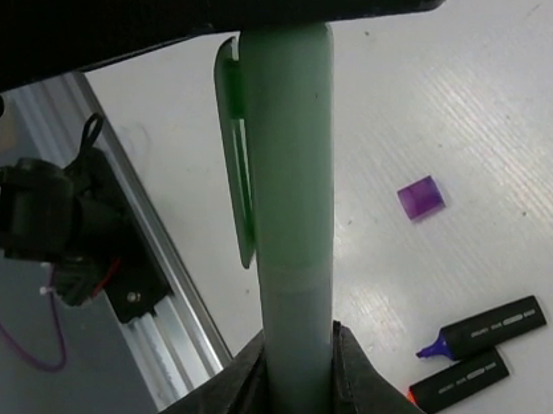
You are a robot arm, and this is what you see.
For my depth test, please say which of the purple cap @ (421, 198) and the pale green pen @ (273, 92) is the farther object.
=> The purple cap.
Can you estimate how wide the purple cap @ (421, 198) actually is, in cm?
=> 3.0 cm.
